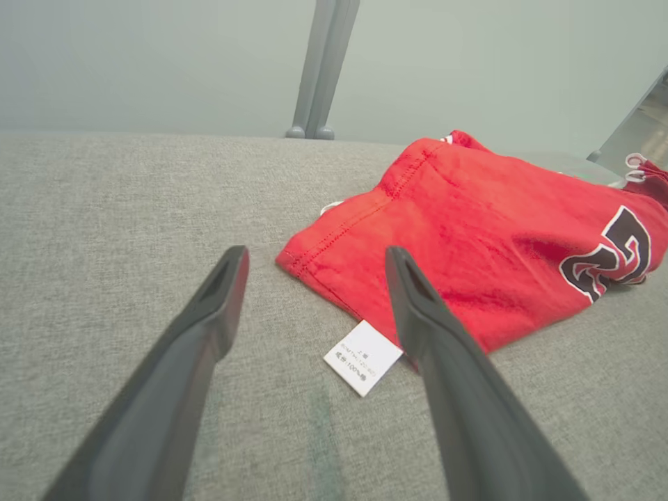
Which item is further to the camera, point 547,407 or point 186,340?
point 547,407

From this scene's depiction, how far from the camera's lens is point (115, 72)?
452 mm

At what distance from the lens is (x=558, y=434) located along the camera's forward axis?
0.579ft

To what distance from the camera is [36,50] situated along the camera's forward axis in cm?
39.5

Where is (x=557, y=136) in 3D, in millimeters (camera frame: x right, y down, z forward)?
(624, -322, 970)

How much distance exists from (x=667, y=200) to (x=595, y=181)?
0.100 metres

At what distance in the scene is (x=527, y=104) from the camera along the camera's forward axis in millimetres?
838

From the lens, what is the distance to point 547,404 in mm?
187

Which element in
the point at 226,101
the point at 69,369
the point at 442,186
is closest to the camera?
the point at 69,369

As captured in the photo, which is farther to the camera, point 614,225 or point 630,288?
point 630,288

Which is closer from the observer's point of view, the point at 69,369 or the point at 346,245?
the point at 69,369

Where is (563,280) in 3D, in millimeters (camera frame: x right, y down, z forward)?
(154, 20, 237)

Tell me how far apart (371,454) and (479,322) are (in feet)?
0.301

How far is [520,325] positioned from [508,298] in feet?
0.055

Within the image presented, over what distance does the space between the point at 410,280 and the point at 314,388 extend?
0.090 meters

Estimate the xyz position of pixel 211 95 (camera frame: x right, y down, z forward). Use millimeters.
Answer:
(-200, -257, 534)

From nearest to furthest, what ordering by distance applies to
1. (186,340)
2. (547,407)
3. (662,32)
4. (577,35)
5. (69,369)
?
(186,340)
(69,369)
(547,407)
(577,35)
(662,32)

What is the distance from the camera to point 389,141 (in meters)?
0.758

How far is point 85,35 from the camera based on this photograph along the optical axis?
1.340 feet

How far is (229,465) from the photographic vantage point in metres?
0.126

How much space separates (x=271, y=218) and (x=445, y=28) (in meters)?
0.605

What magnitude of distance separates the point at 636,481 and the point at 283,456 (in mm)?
178

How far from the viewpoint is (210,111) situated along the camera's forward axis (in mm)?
551
